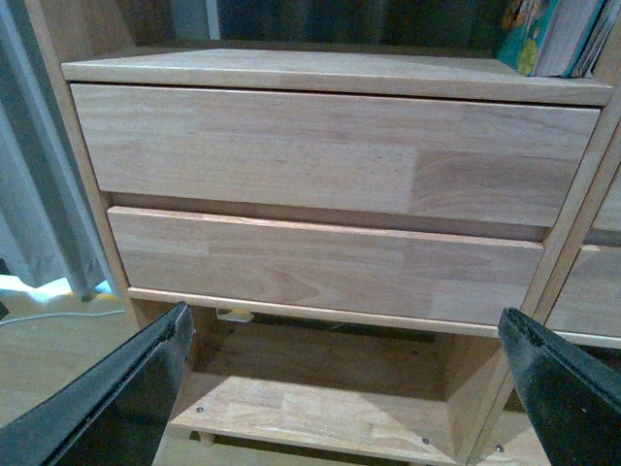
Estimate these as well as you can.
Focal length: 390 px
Would point 16,186 be more than 200 cm from the camera in this shot? Reply YES or NO.
NO
Is point 171,449 out past 35 cm from the camera? Reply YES or NO.
YES
What's the additional depth of point 137,256 compared with point 549,158? Round it.
15 cm
Tell me: point 158,427 or point 470,245, which is nearer the camera?
point 158,427
